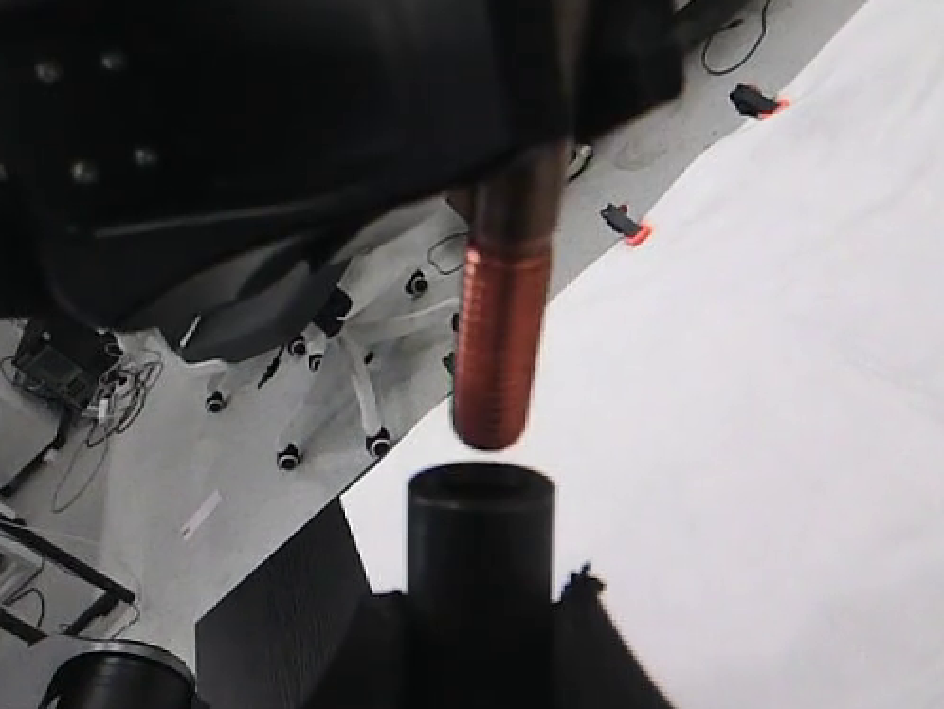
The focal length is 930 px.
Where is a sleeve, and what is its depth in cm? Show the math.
Position in the image: (478, 552)
Edge pixels: (406, 619), (552, 622)
Span in pixels = √((552 − 406)² + (622 − 619)²) = 146 px
True span ≈ 1.7 cm
Depth = focal length × true span ÷ span in pixels = 930 × 1.7 ÷ 146 = 10.8 cm
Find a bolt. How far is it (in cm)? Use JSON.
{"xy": [497, 325], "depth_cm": 11.3}
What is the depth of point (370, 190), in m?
0.106
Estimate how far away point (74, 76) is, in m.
0.109
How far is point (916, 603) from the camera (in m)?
0.387
